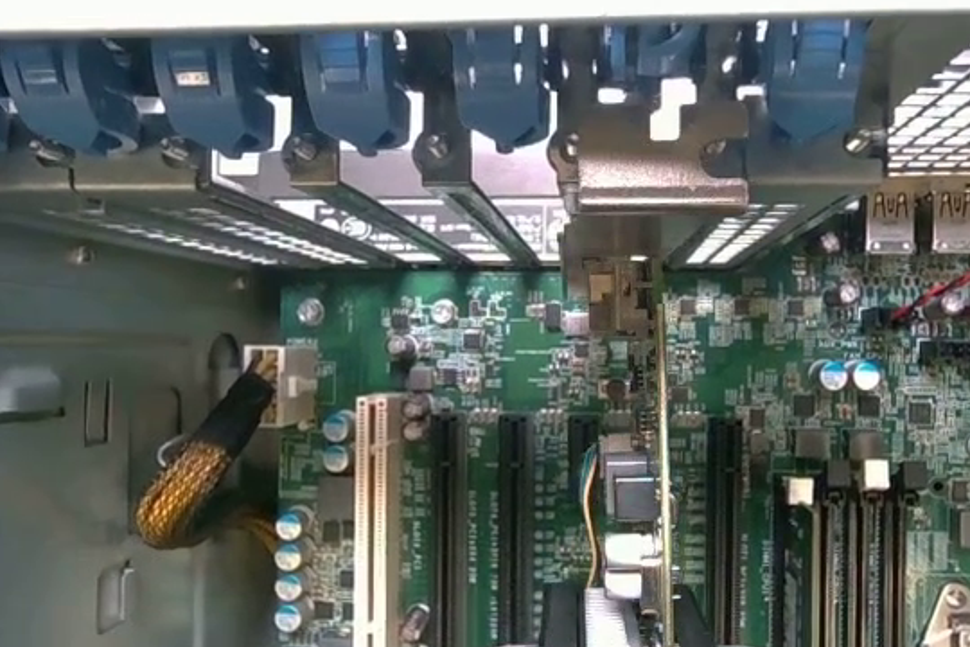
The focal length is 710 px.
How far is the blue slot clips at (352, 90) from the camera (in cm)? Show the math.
Physical span: about 1.2 cm
Opposite edges: (310, 102), (395, 80)
Span in pixels = sqrt((395 - 310)^2 + (102 - 80)^2) = 88 px
Depth = focal length * physical span / span in pixels = 710 * 1.2 / 88 = 9.7 cm
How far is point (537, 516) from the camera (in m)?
0.212
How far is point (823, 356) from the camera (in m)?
0.208
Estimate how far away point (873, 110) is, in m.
0.101
